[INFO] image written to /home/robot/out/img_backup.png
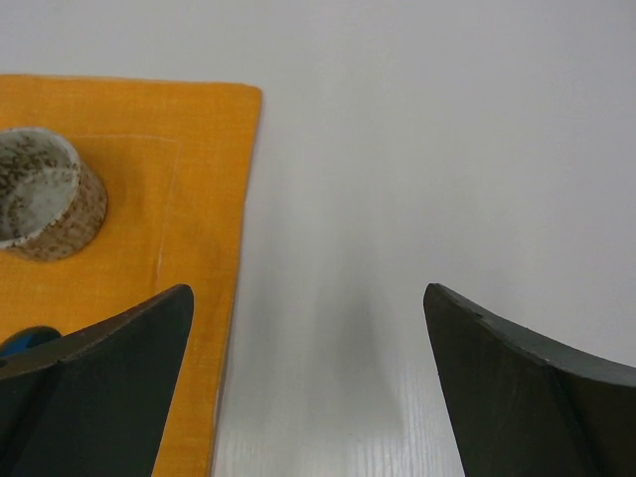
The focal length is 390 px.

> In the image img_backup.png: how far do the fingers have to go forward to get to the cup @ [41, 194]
About 0.095 m
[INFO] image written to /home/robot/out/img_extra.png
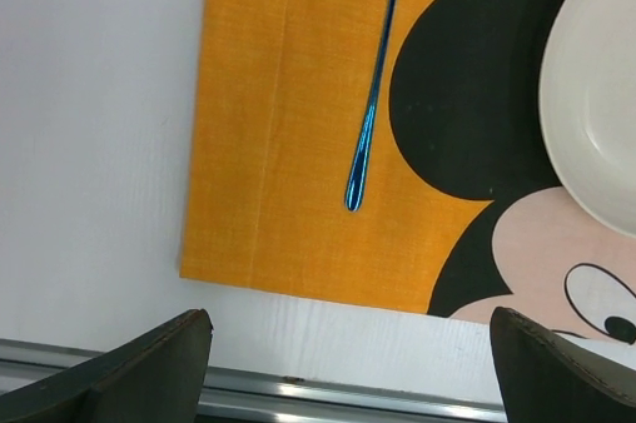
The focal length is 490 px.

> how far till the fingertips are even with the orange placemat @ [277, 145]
About 0.173 m
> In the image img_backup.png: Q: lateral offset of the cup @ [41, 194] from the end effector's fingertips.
0.166 m to the left
